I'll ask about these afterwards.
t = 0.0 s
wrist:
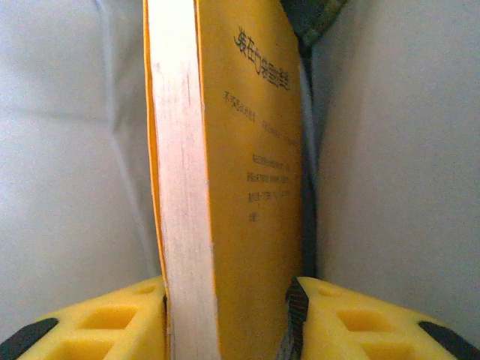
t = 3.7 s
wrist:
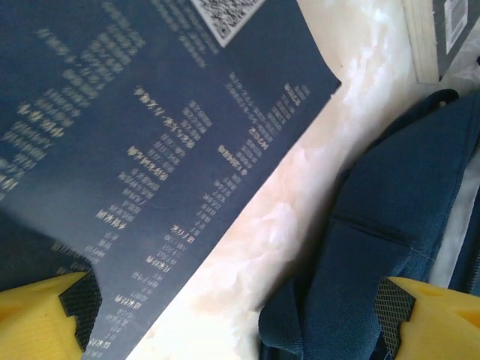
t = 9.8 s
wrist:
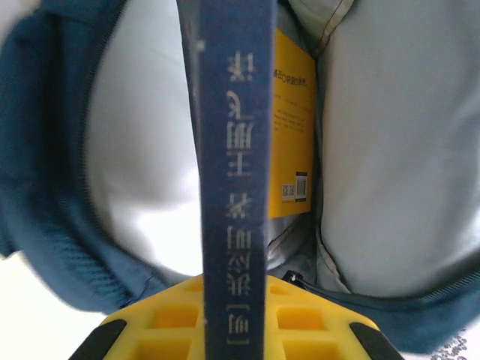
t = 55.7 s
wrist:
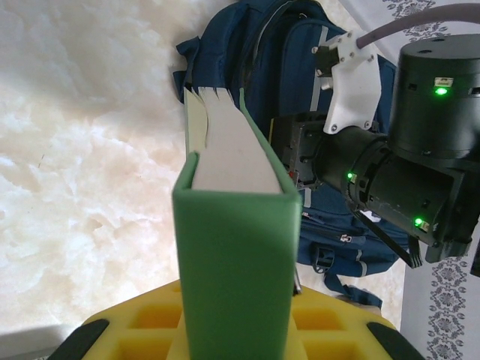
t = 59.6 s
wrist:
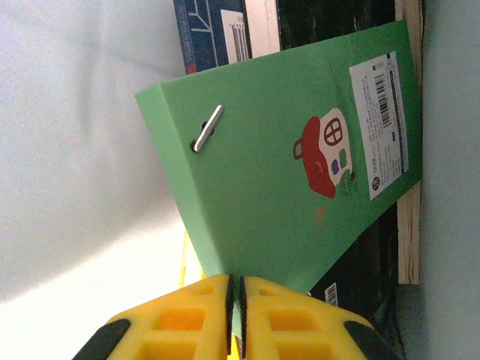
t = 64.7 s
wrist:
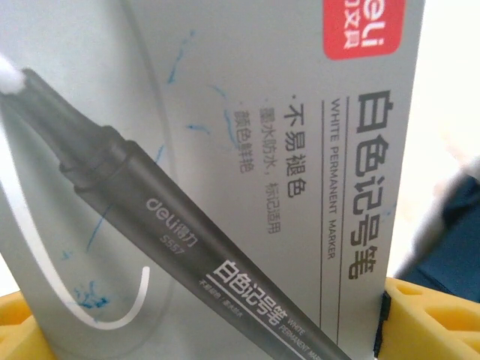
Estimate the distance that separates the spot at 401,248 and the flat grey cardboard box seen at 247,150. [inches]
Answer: They're about 8.4 inches apart.
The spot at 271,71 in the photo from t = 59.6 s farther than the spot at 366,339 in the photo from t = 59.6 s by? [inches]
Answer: 1.8 inches behind.
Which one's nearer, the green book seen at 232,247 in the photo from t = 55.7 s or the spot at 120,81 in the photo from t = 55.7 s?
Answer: The green book seen at 232,247 in the photo from t = 55.7 s sits closer.
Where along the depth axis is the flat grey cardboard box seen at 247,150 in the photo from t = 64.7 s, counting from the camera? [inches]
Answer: It's roughly 2.4 inches from the lens.
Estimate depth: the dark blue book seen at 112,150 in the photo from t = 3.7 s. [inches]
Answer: About 3.3 inches.
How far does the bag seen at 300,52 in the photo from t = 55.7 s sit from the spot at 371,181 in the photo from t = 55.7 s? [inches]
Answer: The distance is about 7.4 inches.
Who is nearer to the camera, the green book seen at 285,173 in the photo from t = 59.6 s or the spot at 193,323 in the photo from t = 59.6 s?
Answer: The closer one is the spot at 193,323 in the photo from t = 59.6 s.
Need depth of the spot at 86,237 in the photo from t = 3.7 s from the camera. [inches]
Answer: The spot at 86,237 in the photo from t = 3.7 s sits about 3.5 inches away.
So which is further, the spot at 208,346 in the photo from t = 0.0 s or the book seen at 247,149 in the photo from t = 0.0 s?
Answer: The book seen at 247,149 in the photo from t = 0.0 s is the farther one.
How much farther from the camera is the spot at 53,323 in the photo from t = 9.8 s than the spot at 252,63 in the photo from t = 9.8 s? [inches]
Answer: Around 5.4 inches deeper.
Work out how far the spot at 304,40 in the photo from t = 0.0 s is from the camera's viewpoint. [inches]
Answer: 6.5 inches from the camera.
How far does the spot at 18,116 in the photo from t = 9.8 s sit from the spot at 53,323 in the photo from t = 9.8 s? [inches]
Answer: Looks like 5.0 inches.
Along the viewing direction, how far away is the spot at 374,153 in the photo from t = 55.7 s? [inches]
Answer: Close to 8.3 inches.
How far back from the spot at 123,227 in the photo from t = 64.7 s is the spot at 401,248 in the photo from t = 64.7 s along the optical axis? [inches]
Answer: The spot at 401,248 in the photo from t = 64.7 s sits 6.4 inches further back.
